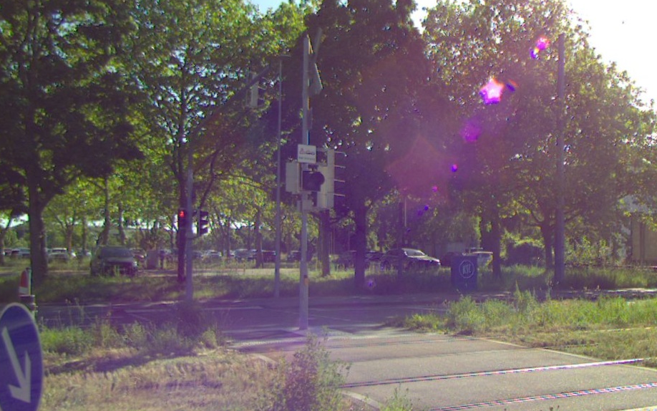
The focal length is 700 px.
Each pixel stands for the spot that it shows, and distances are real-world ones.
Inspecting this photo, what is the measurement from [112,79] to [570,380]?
67.4ft

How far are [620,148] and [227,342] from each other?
36.5m

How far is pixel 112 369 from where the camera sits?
28.0 ft

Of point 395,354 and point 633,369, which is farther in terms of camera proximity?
point 395,354

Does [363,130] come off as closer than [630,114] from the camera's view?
Yes

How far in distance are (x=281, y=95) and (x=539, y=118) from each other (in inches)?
425

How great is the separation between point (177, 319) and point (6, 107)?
12693 mm

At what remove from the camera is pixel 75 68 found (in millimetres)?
24863

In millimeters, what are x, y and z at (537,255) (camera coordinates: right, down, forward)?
(15176, 3447, 49650)

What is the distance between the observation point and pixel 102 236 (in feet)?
172

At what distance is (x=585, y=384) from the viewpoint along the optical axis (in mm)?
7436

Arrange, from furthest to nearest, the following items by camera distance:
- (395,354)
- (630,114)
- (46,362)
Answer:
(630,114)
(395,354)
(46,362)

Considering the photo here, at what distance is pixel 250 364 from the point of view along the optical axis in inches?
327

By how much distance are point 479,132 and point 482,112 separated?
347 centimetres

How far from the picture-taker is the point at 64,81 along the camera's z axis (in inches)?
970

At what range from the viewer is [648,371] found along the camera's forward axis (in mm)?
8146

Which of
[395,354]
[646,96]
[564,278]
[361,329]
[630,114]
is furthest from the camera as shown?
[646,96]

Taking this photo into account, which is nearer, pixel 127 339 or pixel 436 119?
pixel 127 339

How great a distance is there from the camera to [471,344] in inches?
424

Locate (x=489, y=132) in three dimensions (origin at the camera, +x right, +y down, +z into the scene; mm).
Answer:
(6983, -3029, 30103)

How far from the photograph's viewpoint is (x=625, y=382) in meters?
7.48

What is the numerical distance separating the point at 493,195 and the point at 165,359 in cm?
2743

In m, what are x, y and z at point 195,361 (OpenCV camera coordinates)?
(-1.64, 1.87, 8.92)
